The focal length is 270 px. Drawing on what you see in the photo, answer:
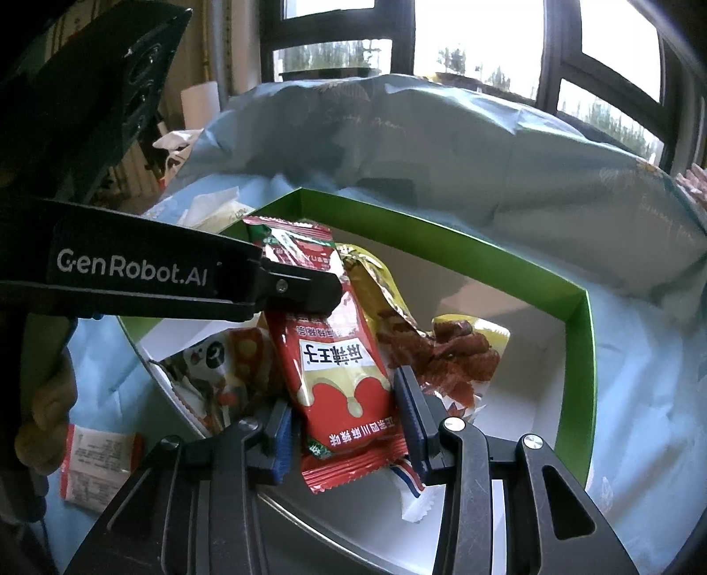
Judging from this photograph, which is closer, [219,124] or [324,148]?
[324,148]

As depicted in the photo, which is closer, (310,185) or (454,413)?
(454,413)

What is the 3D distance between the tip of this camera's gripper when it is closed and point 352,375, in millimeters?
29

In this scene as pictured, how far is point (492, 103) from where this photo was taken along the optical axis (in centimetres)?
31.7

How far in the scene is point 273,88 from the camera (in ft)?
1.48

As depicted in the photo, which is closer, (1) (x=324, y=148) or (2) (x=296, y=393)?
(2) (x=296, y=393)

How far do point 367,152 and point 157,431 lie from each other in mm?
453

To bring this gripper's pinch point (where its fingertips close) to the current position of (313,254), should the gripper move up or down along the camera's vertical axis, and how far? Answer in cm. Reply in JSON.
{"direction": "up", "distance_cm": 5.9}

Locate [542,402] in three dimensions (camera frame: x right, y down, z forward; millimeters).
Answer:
(136, 71, 149)

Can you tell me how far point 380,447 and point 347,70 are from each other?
4.240 ft

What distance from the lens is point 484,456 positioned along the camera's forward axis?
0.194 feet

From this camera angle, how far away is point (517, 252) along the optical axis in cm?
28.9

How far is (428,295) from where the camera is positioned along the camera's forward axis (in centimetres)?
23.3

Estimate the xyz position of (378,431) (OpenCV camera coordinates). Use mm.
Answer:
(10, 49, 95)

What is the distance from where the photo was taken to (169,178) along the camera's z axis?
0.57 meters

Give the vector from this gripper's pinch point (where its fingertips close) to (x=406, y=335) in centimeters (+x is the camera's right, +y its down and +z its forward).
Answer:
(2.7, -1.9, 0.8)

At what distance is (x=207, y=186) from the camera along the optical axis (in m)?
0.44

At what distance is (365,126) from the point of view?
0.39 metres

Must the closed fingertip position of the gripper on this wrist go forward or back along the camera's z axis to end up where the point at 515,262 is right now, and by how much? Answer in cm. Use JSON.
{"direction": "forward", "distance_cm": 4.1}

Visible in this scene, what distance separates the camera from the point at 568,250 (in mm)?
288

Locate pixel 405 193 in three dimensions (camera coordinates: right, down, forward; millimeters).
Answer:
(81, -163, 380)

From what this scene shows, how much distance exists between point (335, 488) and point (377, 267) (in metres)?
0.13

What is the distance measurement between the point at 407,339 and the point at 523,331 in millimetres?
127

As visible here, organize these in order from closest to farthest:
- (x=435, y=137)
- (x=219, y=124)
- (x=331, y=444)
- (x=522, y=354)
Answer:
(x=331, y=444) < (x=522, y=354) < (x=435, y=137) < (x=219, y=124)

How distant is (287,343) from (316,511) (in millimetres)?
102

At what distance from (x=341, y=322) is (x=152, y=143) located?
135.4 cm

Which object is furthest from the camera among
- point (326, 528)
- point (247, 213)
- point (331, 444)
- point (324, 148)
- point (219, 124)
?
point (219, 124)
